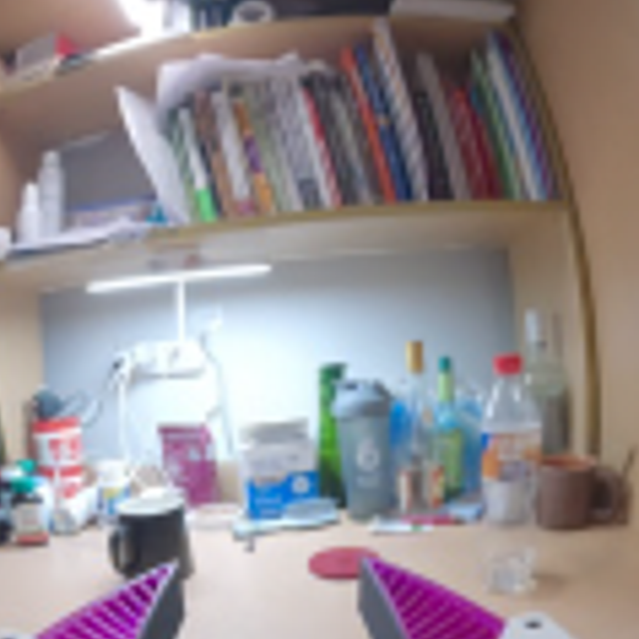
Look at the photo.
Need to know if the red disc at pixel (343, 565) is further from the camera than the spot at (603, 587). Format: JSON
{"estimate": true}
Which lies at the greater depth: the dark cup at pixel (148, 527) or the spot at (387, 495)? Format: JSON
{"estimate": "spot at (387, 495)"}
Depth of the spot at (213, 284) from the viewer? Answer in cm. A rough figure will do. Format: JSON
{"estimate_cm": 104}
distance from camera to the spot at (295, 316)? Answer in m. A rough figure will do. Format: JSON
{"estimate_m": 1.04}
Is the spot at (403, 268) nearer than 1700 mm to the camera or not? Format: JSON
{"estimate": true}
